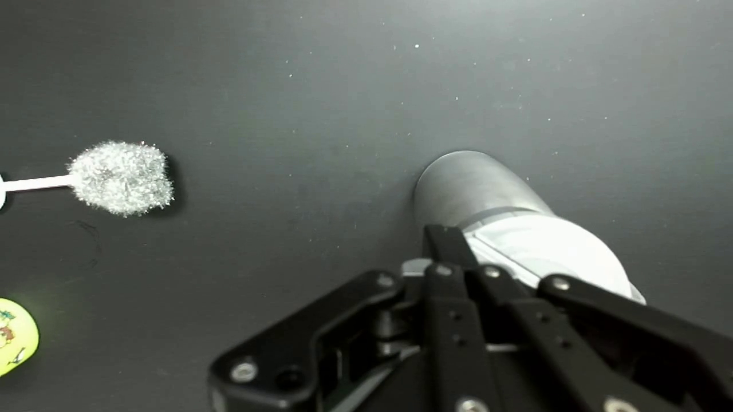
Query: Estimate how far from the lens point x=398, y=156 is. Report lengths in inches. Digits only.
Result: 16.0
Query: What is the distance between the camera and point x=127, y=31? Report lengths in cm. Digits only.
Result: 40.2
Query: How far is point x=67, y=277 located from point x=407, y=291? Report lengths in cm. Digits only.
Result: 49.7
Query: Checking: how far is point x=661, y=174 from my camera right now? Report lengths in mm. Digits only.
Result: 389
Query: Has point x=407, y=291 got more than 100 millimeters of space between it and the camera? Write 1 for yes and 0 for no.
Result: 1
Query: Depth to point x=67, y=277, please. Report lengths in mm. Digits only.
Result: 474
